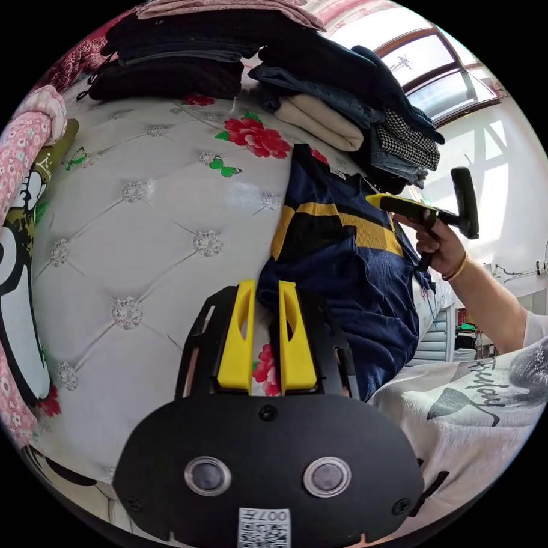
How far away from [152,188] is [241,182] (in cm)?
15.5

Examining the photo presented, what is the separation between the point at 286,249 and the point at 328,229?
12.9 cm

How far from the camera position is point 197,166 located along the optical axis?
248mm

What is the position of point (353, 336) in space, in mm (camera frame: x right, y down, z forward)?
(161, 124, 303)

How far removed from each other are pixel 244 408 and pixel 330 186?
506mm

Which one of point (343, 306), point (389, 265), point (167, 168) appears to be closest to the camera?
point (167, 168)

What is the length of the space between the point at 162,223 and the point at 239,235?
0.382ft

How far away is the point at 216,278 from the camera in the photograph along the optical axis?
223mm

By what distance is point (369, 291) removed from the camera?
0.351m

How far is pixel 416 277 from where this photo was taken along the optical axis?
2.185 feet

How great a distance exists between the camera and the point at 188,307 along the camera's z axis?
0.643 ft

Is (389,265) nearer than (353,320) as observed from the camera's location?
No

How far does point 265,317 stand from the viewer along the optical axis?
0.797 feet

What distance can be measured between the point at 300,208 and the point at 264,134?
0.246m

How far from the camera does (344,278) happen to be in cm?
32.8

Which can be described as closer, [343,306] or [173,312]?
[173,312]

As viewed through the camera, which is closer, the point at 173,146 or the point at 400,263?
the point at 173,146

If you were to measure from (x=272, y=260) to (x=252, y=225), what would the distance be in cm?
6.7

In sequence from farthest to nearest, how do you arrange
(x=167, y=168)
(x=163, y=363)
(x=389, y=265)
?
(x=389, y=265) → (x=167, y=168) → (x=163, y=363)

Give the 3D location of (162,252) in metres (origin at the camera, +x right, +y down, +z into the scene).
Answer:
(-0.147, -0.030, 0.195)

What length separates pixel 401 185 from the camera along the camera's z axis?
617mm

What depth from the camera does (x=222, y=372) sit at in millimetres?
62

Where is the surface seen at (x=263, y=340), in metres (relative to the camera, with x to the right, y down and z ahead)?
(-0.015, 0.096, 0.234)
